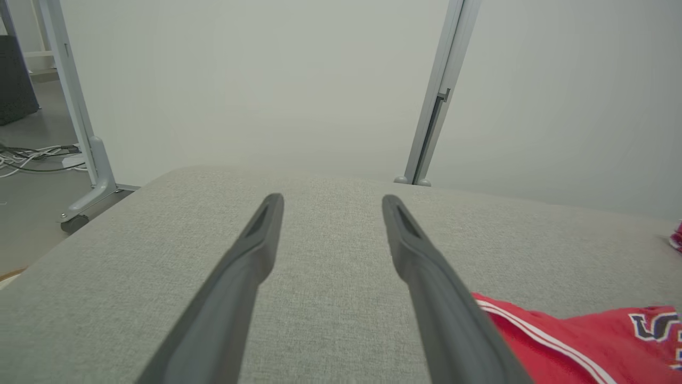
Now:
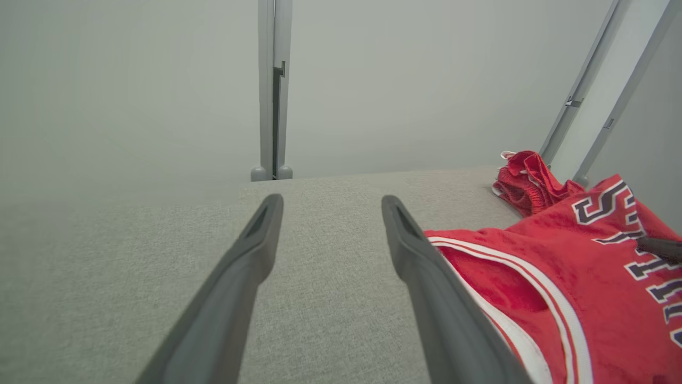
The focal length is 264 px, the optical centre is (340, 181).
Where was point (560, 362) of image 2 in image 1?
out of view
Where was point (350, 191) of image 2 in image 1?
[511, 209]
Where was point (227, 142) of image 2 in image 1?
[383, 150]
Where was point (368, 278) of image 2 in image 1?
[541, 277]
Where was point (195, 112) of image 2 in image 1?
[366, 124]
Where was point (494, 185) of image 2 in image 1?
[672, 237]
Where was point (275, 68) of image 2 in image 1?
[439, 94]
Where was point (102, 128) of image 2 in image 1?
[300, 127]
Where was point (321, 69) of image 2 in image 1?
[482, 97]
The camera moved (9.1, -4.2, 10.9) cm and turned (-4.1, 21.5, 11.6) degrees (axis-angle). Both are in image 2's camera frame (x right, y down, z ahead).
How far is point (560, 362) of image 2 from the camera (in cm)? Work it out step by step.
Match in image 1: out of view, so can't triangulate
Depth ≈ 17.2 cm
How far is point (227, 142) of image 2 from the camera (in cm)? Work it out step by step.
Match in image 1: (383, 150)
Lens distortion: small
Corrected for the turn = (383, 150) rotated by (4.1, -21.5, -11.6) degrees = (274, 132)
Parallax in x = 274 − 227 = 47 px
Pixels from centre = 274 − 340 = -66 px
Depth = (focal length × move right − pixels from centre × move ahead) / parallax = (264 × 9.1 − (-66) × 10.9) / 47 = (2402.4 − (-719.4)) / 47 = 3121.8 / 47 = 66.4 cm
